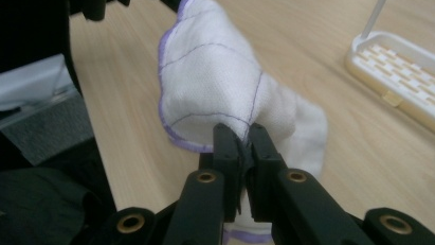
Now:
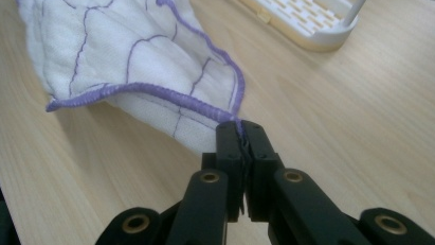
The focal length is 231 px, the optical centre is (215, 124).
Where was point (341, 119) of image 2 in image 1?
out of view
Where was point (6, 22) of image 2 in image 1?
[132, 87]
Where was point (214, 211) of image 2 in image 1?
on the gripper
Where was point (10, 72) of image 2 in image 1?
[136, 138]
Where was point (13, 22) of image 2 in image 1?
[137, 88]
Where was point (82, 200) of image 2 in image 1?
out of view
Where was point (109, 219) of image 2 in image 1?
out of view
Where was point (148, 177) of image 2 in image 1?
out of view
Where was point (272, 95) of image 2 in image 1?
[421, 198]
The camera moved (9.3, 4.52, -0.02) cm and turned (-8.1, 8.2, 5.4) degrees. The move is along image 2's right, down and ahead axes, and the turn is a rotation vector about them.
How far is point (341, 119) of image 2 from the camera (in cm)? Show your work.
Same point in image 1: out of view, so can't triangulate
Estimated depth ~ 21.0 cm
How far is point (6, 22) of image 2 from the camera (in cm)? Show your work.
Same point in image 1: (132, 87)
Lens distortion: small
Corrected for the turn = (132, 87) rotated by (8.1, -8.2, -5.4) degrees = (84, 59)
Shift in x = 84 - 6 = 78 px
Pixels from centre = 84 - 215 = -131 px
Depth = (focal length * move right - pixels from centre * move ahead) / shift = (231 * 9.3 - (-131) * (-0.02)) / 78 = (2148.3 - 2.62) / 78 = 2145.68 / 78 = 27.5 cm
